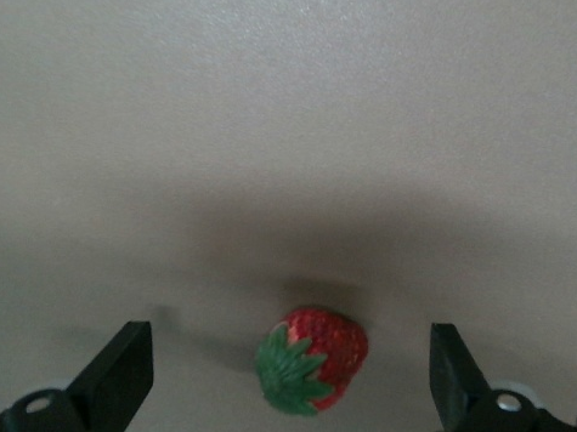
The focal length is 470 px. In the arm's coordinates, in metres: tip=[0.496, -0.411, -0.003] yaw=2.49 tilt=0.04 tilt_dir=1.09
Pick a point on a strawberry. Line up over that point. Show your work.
Strawberry: at (311, 356)
Going straight down, the gripper lands at: (292, 333)
Error right in the picture ≈ 0.007 m
Error up in the picture ≈ 0.000 m
Picture right, in the arm's axes = (cos(yaw), sin(yaw)) = (cos(2.49), sin(2.49)) = (-0.795, 0.606)
Picture up, in the arm's axes = (-sin(yaw), cos(yaw)) = (-0.606, -0.795)
Move = error right × picture right + error up × picture up = 0.007 × (-0.795, 0.606) + 0.000 × (-0.606, -0.795) = (-0.006, 0.004) m
Target = tip + move = (0.496, -0.411) + (-0.006, 0.004) = (0.490, -0.407) m
Distance to move = √((-0.006)² + 0.004²) = 0.007 m
Lined up before the move (within 0.02 m)? 0.007 < 0.02, so yes
